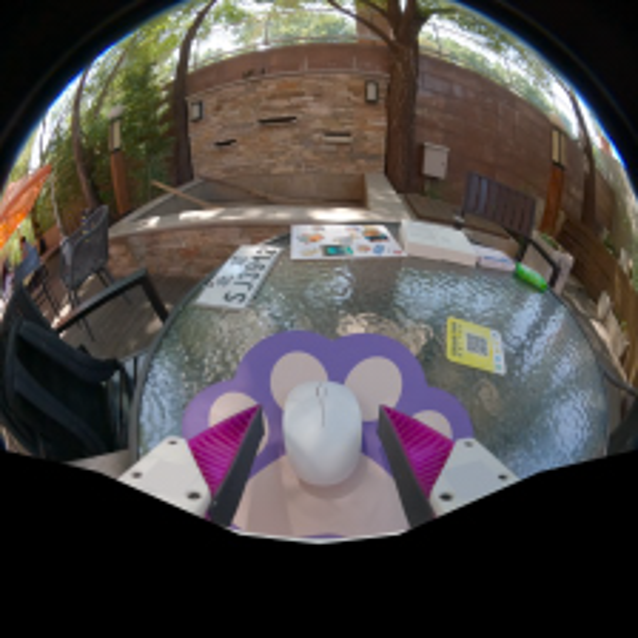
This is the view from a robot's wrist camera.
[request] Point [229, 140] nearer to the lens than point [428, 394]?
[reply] No
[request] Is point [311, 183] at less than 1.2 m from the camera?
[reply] No
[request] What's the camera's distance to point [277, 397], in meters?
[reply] Approximately 0.227 m
